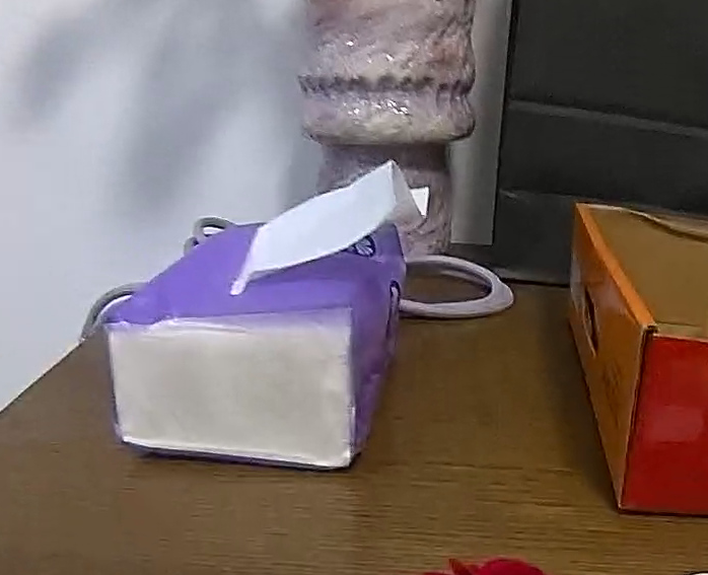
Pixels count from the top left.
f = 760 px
Depth reading at the purple tissue pack at x=257, y=372 (inches)? Digits only.
11.0
Depth reading at the black paper bag at x=688, y=68 (inches)? Digits only.
18.9
Depth reading at the point at x=87, y=287 (inches)? Digits only.
29.7
